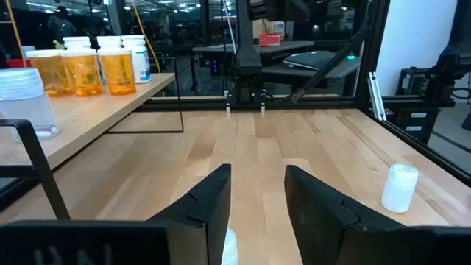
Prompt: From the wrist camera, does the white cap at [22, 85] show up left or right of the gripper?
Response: Left, as far as I can tell.

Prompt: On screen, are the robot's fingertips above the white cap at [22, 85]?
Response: No.

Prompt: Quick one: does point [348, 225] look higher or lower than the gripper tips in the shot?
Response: Point [348, 225] is lower in the shot.

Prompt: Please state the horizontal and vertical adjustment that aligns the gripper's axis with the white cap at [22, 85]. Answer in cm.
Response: Move 22.0 centimeters to the left and 2.2 centimeters up.

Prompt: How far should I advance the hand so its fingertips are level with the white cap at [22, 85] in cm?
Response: It's 13.4 centimeters.

